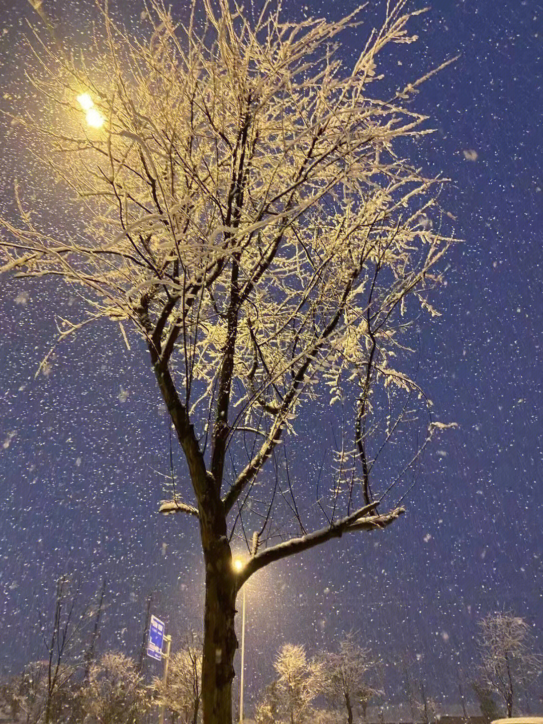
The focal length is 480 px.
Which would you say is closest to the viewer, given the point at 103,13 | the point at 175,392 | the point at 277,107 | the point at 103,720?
the point at 103,13

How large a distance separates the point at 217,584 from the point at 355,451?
128cm

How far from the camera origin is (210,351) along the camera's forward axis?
13.9 ft

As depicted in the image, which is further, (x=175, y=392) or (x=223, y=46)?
(x=175, y=392)

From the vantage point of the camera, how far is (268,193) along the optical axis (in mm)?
3166

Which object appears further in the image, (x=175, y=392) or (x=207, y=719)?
(x=175, y=392)

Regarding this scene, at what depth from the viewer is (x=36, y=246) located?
2.44 meters

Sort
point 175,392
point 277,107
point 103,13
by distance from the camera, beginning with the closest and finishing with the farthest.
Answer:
point 103,13, point 277,107, point 175,392

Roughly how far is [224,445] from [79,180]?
202cm

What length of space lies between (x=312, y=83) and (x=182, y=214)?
1.21 metres

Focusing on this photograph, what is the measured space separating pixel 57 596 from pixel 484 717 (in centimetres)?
5072

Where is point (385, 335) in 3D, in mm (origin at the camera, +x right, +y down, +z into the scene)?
(988, -233, 4188)

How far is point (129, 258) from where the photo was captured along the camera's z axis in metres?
2.89

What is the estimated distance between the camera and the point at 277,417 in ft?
10.8

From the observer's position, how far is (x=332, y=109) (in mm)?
2584

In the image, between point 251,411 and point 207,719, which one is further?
point 251,411

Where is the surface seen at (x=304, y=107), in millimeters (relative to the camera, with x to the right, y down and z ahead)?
(220, -1675, 3182)

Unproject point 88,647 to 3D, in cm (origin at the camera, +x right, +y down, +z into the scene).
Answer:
(-1557, 2428, 4100)

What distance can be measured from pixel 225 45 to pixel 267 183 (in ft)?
2.23

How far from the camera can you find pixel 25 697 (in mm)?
61000

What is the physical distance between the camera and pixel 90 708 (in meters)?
42.9

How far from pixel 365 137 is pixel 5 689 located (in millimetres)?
87128

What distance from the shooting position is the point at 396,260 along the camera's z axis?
4.16 meters
